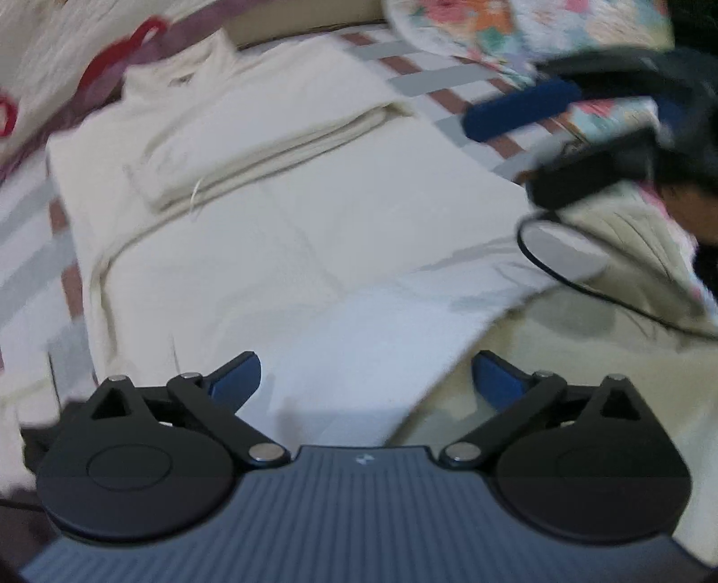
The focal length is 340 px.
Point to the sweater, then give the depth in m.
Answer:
[278, 188], 0.352 m

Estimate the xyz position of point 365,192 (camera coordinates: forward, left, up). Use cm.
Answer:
(37.1, -0.2, 10.2)

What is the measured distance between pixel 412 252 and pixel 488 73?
568 mm

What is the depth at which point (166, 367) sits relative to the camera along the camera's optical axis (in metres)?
0.25

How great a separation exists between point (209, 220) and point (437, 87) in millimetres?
469

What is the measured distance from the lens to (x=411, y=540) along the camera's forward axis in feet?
0.13

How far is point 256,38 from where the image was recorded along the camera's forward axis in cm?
49.9

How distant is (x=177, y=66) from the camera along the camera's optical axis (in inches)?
16.30

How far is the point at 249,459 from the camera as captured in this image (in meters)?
0.06

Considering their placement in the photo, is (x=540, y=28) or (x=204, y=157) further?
(x=540, y=28)

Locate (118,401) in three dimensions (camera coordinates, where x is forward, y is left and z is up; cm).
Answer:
(7.3, 7.1, -3.5)

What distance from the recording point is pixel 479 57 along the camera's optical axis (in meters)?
0.62

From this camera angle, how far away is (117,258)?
283mm

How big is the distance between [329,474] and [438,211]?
356 millimetres

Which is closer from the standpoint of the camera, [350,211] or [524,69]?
[350,211]

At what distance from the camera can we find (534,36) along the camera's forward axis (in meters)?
0.56

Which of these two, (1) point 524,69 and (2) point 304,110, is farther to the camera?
(1) point 524,69

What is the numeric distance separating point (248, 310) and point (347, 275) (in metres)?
0.10
